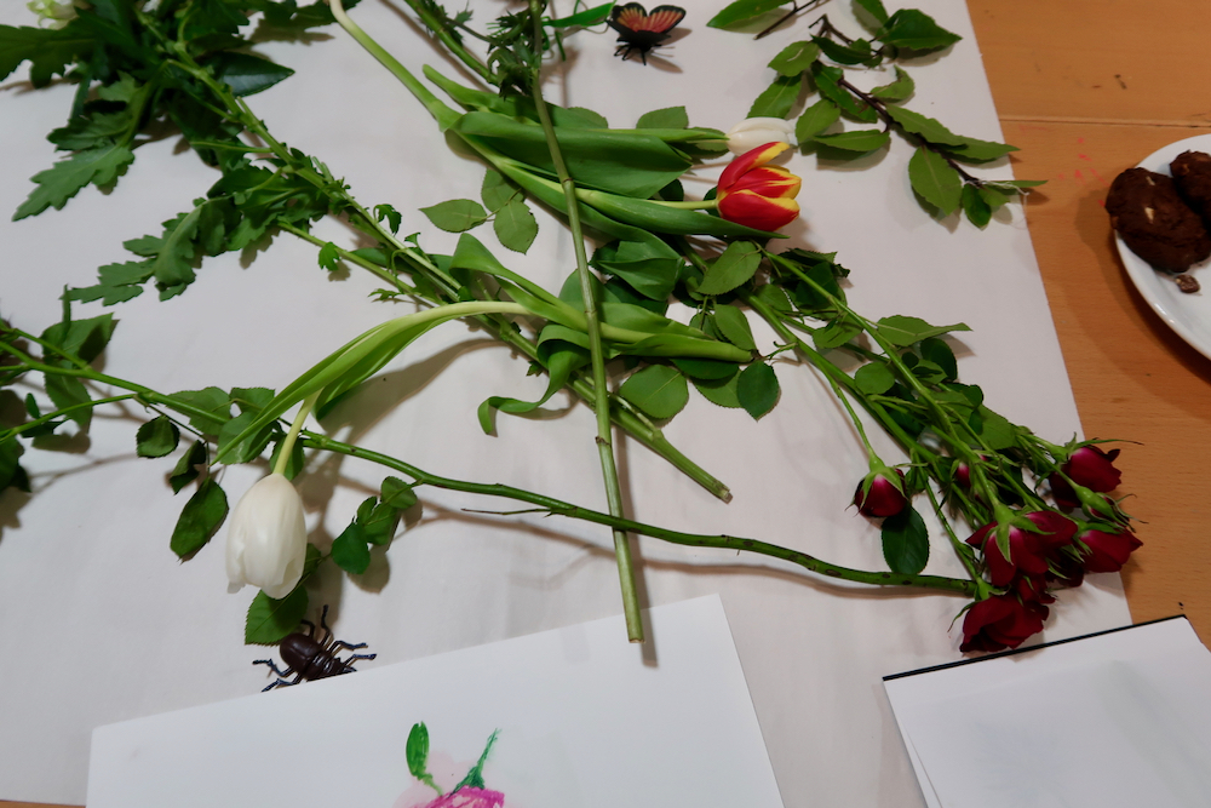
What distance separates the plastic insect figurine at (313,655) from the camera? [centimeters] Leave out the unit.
39.5
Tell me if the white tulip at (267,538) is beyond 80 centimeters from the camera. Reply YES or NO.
NO
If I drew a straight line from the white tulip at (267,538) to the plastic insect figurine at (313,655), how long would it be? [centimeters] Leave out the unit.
7.7
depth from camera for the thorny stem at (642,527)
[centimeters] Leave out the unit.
39.2
